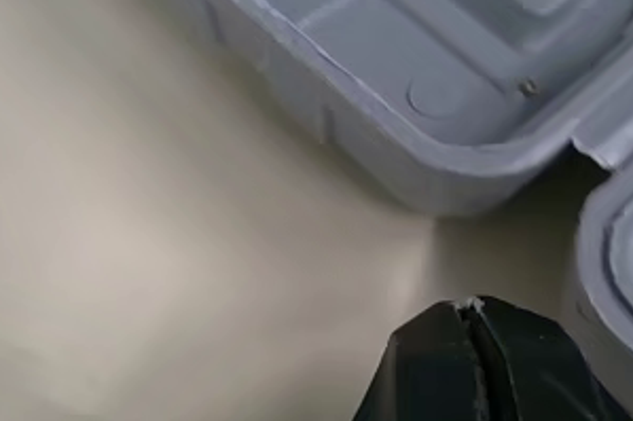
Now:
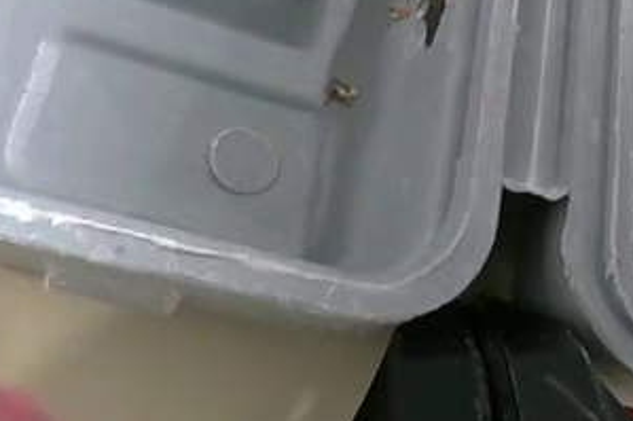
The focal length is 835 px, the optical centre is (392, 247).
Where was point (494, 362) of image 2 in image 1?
on the gripper
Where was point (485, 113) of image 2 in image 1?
moved
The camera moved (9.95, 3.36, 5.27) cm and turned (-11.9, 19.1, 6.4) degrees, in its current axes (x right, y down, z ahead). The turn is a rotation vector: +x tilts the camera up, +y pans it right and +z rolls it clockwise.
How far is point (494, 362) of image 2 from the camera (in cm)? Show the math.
Same point in image 1: it moves with the camera, so can't triangulate
Depth ≈ 7.8 cm
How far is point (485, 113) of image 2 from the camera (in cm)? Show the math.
Same point in image 1: it moved, so can't triangulate
Depth ≈ 8.1 cm
